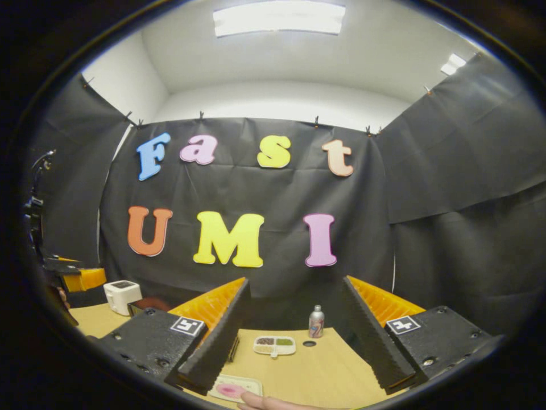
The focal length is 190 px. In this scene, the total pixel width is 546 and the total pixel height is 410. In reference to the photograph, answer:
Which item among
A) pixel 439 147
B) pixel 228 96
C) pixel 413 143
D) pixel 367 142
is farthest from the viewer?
pixel 228 96

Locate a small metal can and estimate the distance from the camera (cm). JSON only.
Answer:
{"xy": [316, 321], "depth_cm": 59.1}

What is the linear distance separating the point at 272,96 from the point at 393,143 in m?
1.252

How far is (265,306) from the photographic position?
0.784 metres

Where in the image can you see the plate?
(232, 390)

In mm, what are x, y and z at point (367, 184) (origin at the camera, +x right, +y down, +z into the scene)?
(553, -139, 979)

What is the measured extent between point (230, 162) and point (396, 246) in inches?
42.00

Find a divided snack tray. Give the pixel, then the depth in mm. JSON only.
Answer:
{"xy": [274, 345], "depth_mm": 514}

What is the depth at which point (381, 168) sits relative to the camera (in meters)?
0.999

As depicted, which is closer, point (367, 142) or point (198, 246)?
point (198, 246)

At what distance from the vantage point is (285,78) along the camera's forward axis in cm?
161.8

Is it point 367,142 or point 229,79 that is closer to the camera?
point 367,142

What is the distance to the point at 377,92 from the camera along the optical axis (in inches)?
62.02

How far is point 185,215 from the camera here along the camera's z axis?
0.904 metres

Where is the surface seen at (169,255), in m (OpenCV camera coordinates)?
(-0.563, 0.299, 0.834)

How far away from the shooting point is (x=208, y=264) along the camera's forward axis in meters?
0.842

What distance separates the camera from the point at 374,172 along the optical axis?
39.32 inches

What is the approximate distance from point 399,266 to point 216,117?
5.080 ft

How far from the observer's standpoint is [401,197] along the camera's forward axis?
2.691 ft

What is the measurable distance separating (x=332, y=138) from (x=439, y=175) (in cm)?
71.9
